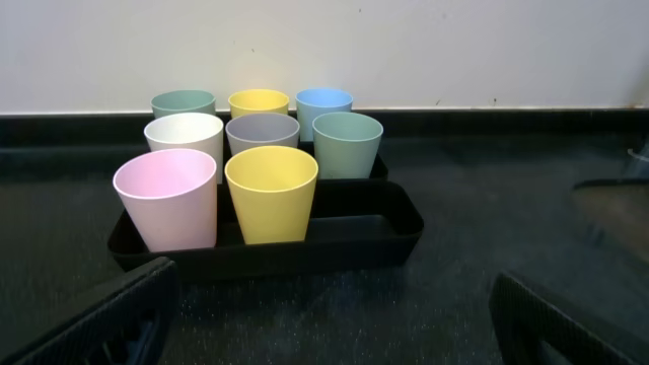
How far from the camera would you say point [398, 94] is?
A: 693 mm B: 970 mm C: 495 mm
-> C
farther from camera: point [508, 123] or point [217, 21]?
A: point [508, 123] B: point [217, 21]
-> A
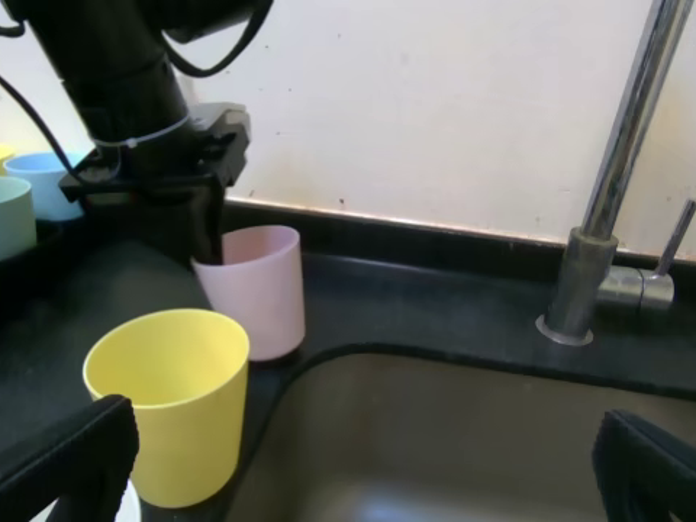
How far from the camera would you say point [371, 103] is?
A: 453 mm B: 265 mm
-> A
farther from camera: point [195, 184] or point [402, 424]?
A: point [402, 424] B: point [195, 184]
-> A
